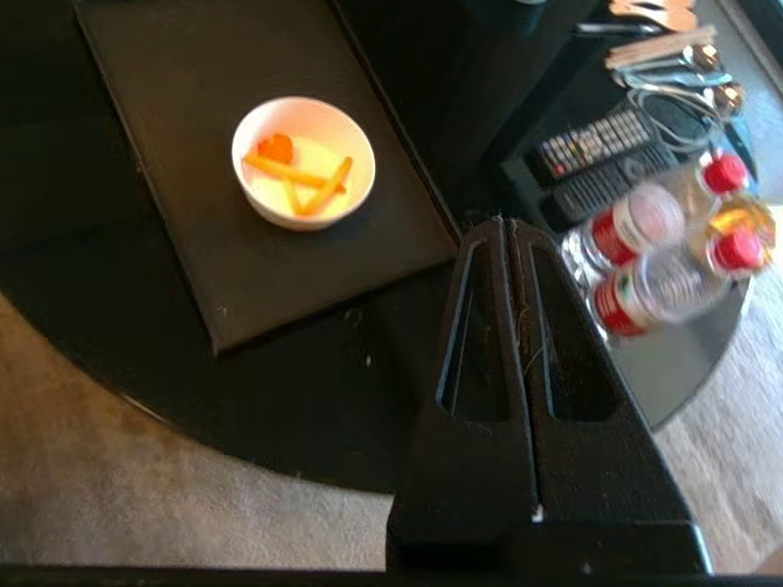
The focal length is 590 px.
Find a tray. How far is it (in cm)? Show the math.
Pixel: (212, 44)
Opposite edges: (143, 173), (375, 77)
Size in pixels = √((375 - 143)² + (173 - 77)²) = 251 px
Physical size ≈ 24.6 cm
Depth = focal length · physical size / size in pixels = 590 · 24.6 / 251 = 57.8 cm
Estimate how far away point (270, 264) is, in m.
0.503
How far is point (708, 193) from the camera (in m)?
0.495
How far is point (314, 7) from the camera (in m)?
0.630
